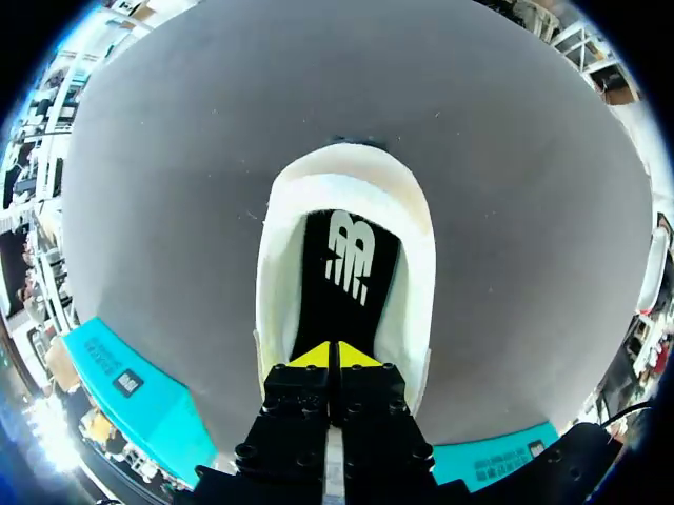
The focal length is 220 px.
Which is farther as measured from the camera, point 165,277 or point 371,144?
point 165,277

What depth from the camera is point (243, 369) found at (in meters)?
0.229

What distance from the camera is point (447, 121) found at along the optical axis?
5.59 inches

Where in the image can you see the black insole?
(343,284)

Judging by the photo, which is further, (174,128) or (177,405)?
(177,405)

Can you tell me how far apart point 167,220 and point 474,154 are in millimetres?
310

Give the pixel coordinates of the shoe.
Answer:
(348, 174)

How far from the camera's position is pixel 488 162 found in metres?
0.145

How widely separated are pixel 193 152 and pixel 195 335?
213mm

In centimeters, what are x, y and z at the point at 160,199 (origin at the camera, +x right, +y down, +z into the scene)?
(-19.9, -6.7, 19.0)

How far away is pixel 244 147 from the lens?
0.168 metres

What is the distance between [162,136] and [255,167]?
0.486 feet

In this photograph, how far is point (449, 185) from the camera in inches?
6.12

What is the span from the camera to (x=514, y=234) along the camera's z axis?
15.5cm

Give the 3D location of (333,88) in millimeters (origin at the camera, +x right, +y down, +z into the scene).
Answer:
(-1, -141, 147)

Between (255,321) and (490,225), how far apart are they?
0.239m

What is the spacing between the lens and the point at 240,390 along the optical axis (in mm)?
242

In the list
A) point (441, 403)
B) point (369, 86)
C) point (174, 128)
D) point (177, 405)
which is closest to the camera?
point (369, 86)

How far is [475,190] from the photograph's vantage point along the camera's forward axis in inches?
6.02
